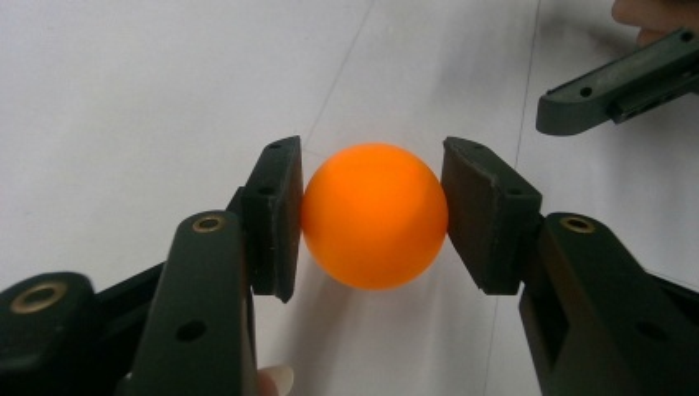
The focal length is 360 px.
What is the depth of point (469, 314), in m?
0.131
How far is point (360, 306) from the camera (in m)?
0.128
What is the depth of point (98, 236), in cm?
12.9
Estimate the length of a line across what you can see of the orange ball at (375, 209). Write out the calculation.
True size ≈ 4.3 cm
Opposite edges: (375, 144), (375, 289)
Size in pixels = 289 - 144 = 145 px
